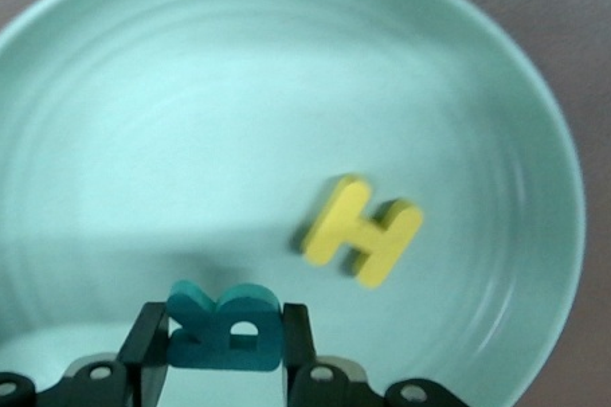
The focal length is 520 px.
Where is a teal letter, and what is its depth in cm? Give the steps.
Position in the image: (223, 323)
Edges: (178, 324), (283, 329)
Apparent span = √((283 - 178)² + (329 - 324)²) = 105 px
True span ≈ 3.0 cm
Distance from the camera = focal length × true span / apparent span = 520 × 3.0 / 105 = 14.9 cm
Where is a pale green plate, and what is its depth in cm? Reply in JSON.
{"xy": [90, 132], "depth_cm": 16.5}
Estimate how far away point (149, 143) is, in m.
0.17
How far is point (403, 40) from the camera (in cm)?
15.2
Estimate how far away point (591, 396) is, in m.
0.21
